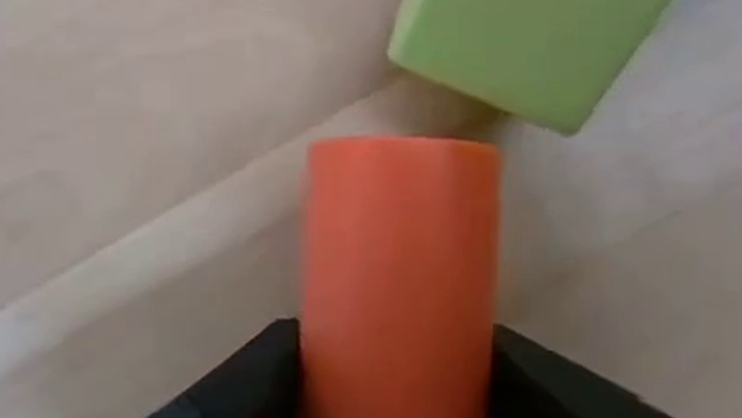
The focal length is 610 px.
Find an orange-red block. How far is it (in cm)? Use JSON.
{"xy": [398, 342], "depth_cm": 8.1}
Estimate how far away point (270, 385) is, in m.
0.078
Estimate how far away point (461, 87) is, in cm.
8.0
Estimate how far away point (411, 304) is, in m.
0.081
